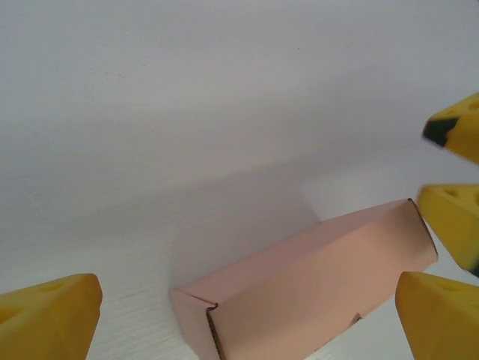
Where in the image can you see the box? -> (314, 285)
